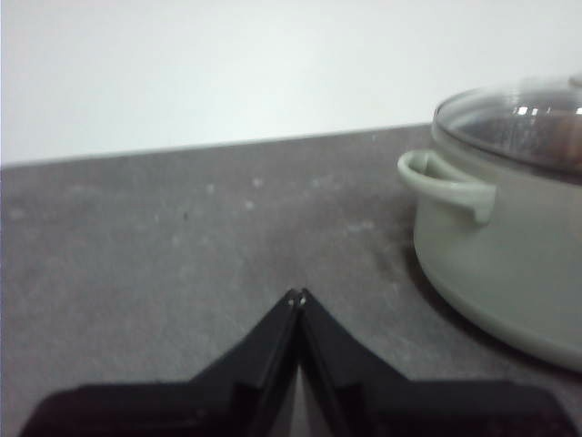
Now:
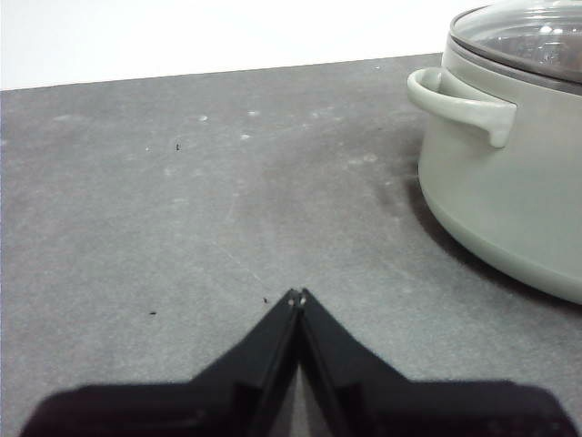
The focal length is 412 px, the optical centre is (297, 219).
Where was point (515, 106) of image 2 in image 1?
[495, 188]
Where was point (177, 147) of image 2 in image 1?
[185, 216]
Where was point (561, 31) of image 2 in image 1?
[538, 112]
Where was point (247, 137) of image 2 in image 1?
[252, 205]
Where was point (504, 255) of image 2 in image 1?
[497, 323]
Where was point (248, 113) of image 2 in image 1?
[253, 182]
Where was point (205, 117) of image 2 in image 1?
[212, 187]
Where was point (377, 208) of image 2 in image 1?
[376, 275]
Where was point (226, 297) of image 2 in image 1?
hidden
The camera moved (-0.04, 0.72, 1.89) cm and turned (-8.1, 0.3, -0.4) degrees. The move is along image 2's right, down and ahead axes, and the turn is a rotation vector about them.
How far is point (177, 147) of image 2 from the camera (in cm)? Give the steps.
In image 1: (185, 216)
Lens distortion: small
Corrected for the turn = (185, 216) rotated by (8.1, -0.3, 0.4) degrees = (182, 156)
Parallax in y = 156 - 147 = 9 px, too small to triangulate
Depth by eye ≈ 46.0 cm
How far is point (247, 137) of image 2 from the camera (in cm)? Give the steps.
In image 1: (252, 205)
Lens distortion: small
Corrected for the turn = (252, 205) rotated by (8.1, -0.3, 0.4) degrees = (249, 146)
Parallax in y = 146 - 137 = 9 px, too small to triangulate
Depth by eye ≈ 47.7 cm
